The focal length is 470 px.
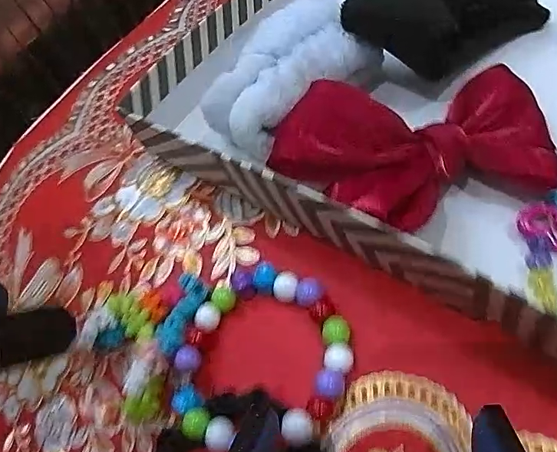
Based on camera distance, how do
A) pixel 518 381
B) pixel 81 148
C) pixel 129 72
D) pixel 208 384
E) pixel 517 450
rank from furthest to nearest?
pixel 129 72 > pixel 81 148 > pixel 208 384 > pixel 518 381 > pixel 517 450

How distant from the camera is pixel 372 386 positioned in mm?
144

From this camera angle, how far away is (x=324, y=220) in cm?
15.5

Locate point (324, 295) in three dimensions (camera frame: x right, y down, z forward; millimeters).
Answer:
(16, 24, 163)

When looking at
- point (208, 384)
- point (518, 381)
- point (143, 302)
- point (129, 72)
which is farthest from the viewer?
point (129, 72)

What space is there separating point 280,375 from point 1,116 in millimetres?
399

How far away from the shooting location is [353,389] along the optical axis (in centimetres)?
14.6

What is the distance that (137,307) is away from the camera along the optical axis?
0.18 m

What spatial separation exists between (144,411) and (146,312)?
0.127 ft

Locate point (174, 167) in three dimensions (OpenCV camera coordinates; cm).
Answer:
(-5.2, -3.0, 23.3)

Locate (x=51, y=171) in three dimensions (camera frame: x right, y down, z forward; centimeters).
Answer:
(-14.6, -3.8, 27.8)

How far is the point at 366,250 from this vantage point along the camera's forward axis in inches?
6.01

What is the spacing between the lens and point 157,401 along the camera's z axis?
15.5cm

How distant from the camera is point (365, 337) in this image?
15.4 cm

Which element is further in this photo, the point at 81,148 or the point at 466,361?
the point at 81,148

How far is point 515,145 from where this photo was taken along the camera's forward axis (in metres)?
0.15

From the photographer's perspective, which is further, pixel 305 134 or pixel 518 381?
pixel 305 134

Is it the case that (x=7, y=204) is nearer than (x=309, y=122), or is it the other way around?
(x=309, y=122)

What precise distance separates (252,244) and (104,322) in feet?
0.22

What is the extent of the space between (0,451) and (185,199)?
0.505ft

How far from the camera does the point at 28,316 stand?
140 millimetres

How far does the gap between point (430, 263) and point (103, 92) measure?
0.868ft

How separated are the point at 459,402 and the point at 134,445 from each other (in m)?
0.12
